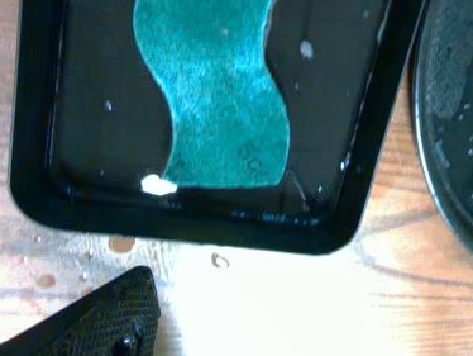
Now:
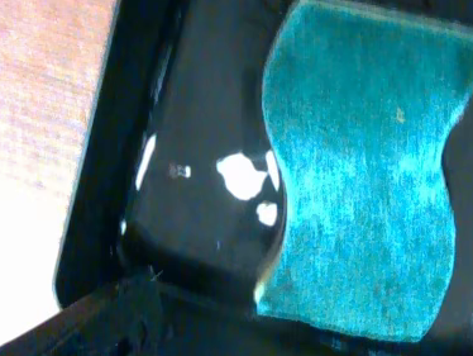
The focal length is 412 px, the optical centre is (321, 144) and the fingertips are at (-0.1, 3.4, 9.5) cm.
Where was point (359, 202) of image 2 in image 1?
[213, 93]
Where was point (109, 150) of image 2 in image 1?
[31, 96]
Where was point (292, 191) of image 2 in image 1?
[170, 97]
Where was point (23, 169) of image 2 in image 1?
out of view
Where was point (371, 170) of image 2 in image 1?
[215, 69]
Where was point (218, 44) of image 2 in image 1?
[97, 6]
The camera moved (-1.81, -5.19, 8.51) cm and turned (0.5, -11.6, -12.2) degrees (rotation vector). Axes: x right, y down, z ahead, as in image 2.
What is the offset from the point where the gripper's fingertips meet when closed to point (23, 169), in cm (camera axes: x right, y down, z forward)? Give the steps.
Match in image 1: out of view, so can't triangulate
Depth ~ 16.6 cm
Right of the camera ~ -12.2 cm
Down from the camera ~ 1.0 cm
Offset = (right, down, depth) - fingertips = (-12.2, 1.0, 16.6) - (-0.1, 3.4, 9.5) = (-12.1, -2.4, 7.1) cm
Between the fingers? no
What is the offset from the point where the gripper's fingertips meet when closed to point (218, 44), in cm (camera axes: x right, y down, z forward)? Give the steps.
Match in image 1: (97, 6)
Lens distortion: small
With the camera's turn undone = (97, 6) rotated by (-0.5, 11.6, 12.2) degrees = (226, -12)
Disparity in y = -12 - 44 = -56 px
Pixels from centre = -12 - 144 = -156 px
Depth = (focal length * move down - pixels from centre * move ahead) / disparity = (412 * (-5.19) - (-156) * 8.51) / (-56) = (-2138.28 - (-1327.56)) / (-56) = -810.72 / (-56) = 14.5 cm
Right of the camera = (x - centre x) * depth / focal length = (218 - 321) * 14.5 / 412 = -3.6 cm
Down from the camera = (y - centre y) * depth / focal length = (44 - 144) * 14.5 / 412 = -3.5 cm
Offset = (right, down, depth) - fingertips = (-3.6, -3.5, 14.5) - (-0.1, 3.4, 9.5) = (-3.5, -6.9, 5.0) cm
Between the fingers? no
